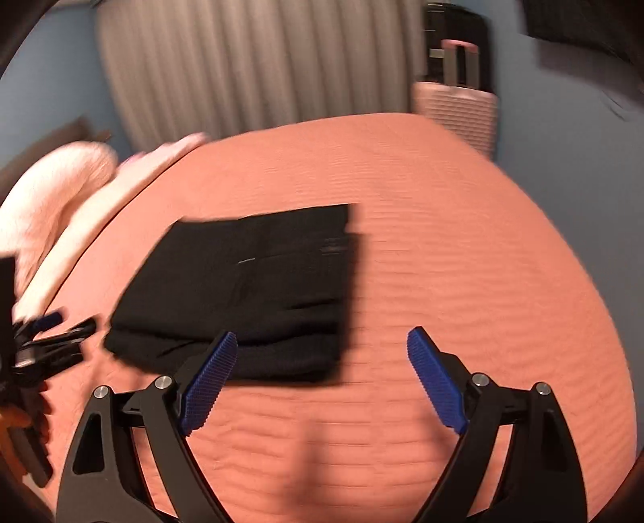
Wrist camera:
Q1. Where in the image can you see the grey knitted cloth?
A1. No grey knitted cloth in view

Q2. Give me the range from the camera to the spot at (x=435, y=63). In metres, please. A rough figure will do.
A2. 0.85

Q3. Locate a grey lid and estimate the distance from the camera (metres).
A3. Not in this picture

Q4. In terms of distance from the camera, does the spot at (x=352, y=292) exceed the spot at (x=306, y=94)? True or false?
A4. False

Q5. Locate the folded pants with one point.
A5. (x=249, y=290)

